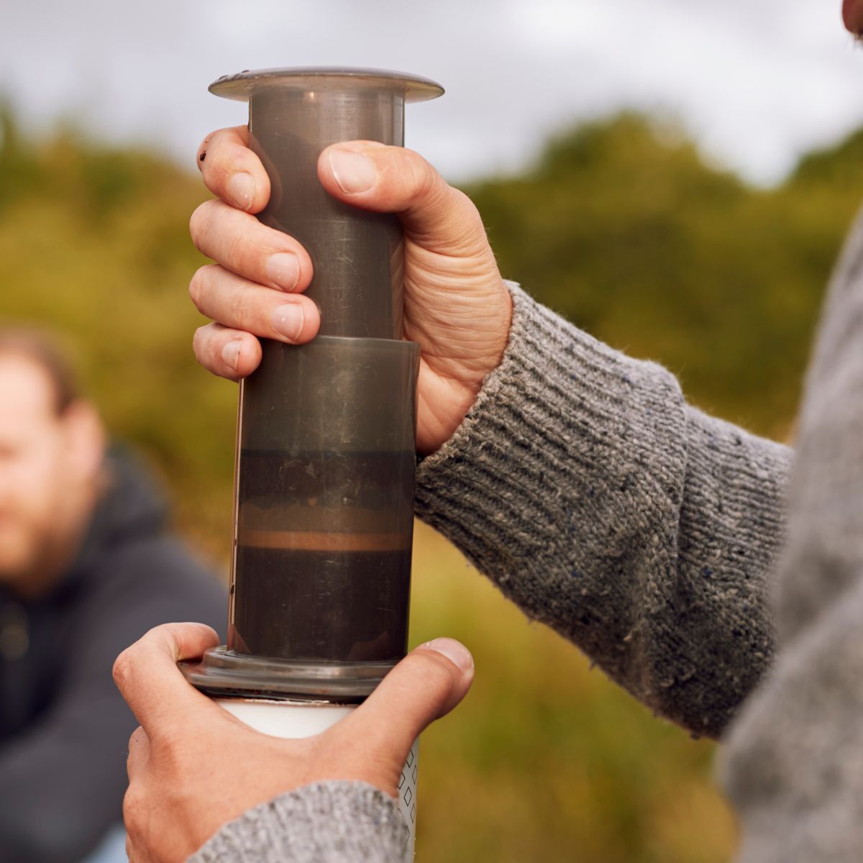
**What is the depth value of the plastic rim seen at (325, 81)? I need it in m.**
The camera is 0.662 m from the plastic rim seen at (325, 81).

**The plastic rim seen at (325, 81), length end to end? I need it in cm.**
It's 8.6 cm long.

